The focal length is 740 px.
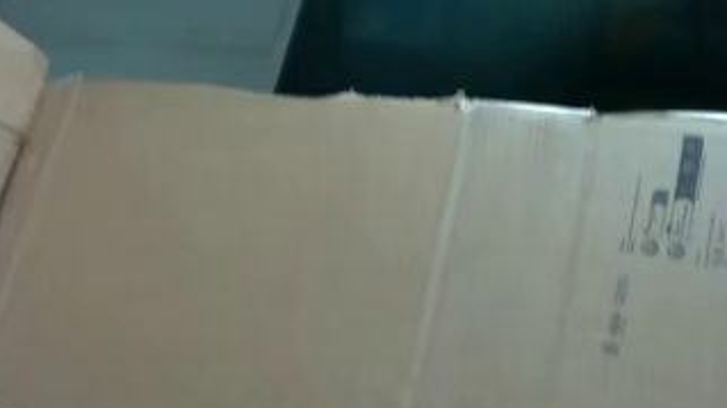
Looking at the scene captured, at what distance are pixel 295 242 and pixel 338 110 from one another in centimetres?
16.9

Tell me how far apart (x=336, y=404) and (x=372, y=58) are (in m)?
2.223

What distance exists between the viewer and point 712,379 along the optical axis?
0.643 meters

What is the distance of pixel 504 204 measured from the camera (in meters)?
0.774

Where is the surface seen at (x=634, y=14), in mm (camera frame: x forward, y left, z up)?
(2474, -929, 647)

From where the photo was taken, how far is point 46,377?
3.326ft

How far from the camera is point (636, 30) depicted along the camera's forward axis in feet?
8.043

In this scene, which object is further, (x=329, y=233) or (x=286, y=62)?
(x=286, y=62)

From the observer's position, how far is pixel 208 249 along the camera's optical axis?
3.088 ft

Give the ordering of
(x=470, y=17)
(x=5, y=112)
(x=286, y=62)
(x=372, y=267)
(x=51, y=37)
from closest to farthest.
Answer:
(x=372, y=267), (x=5, y=112), (x=470, y=17), (x=286, y=62), (x=51, y=37)

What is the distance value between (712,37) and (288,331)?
204.0cm

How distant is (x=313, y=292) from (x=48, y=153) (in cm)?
56.0

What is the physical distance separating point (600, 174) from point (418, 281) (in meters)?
0.220

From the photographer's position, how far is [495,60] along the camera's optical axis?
8.681ft

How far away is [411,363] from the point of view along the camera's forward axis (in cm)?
77.1

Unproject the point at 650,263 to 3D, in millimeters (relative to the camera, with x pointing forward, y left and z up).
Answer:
(693, -273, -56)

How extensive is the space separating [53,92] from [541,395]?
90.9cm

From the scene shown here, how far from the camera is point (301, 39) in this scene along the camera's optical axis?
3058mm

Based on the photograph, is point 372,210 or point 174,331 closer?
point 372,210

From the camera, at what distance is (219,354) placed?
88.8 cm

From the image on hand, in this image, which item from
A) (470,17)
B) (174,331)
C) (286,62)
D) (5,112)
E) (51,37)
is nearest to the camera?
(174,331)

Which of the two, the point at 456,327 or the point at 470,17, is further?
the point at 470,17

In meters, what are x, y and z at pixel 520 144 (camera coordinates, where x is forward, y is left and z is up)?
(0.784, -0.169, 0.063)
